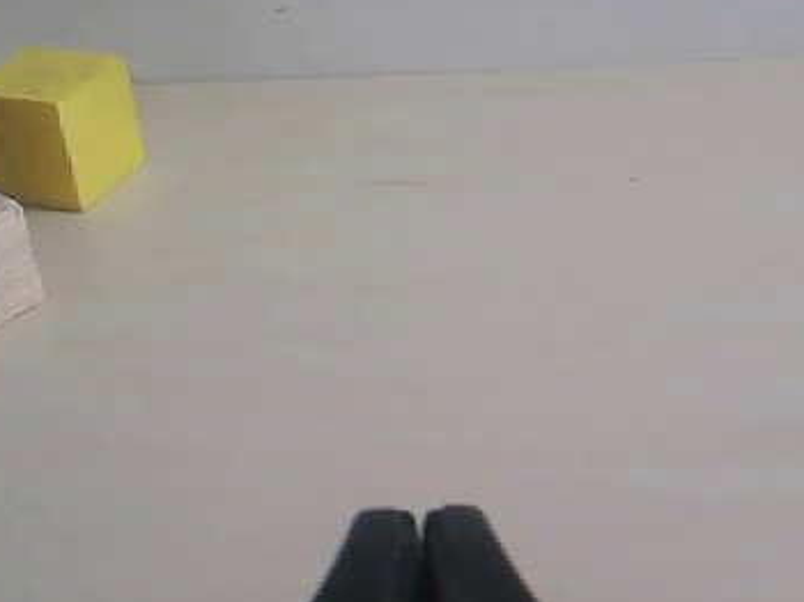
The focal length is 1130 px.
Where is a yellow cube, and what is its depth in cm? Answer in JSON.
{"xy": [53, 132], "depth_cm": 54.7}
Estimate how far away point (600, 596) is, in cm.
34.6
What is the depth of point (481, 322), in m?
0.470
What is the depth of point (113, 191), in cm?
58.6
